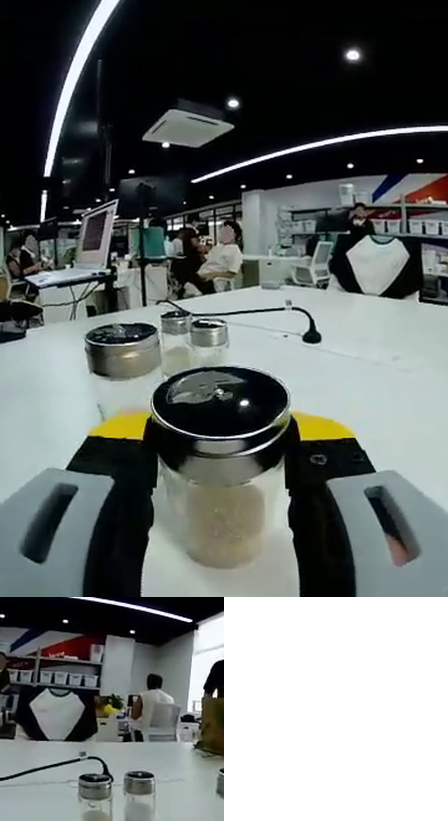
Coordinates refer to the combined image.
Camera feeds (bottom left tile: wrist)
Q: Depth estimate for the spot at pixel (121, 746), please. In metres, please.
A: 1.10 metres
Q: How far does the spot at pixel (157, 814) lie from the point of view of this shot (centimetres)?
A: 38 centimetres
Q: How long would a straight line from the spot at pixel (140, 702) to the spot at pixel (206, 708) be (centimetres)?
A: 191 centimetres
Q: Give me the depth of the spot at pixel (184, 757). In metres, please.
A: 0.88 metres
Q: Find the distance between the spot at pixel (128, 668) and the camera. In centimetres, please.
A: 532 centimetres
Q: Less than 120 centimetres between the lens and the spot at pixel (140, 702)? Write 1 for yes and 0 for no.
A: 0
